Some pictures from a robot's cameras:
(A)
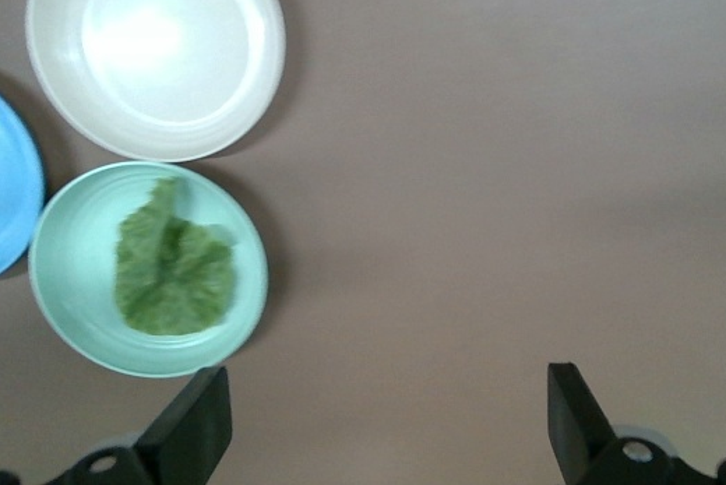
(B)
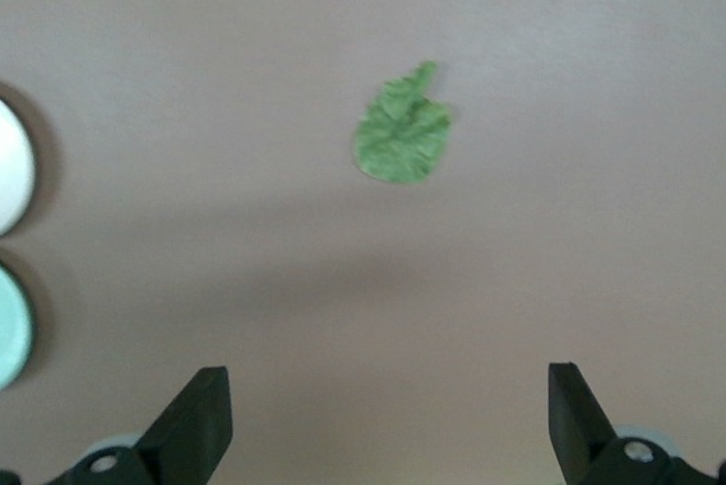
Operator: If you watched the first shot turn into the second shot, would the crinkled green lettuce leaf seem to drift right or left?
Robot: Right
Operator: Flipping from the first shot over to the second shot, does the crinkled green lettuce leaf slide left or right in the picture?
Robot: Right
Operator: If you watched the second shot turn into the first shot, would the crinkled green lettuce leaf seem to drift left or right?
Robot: Left
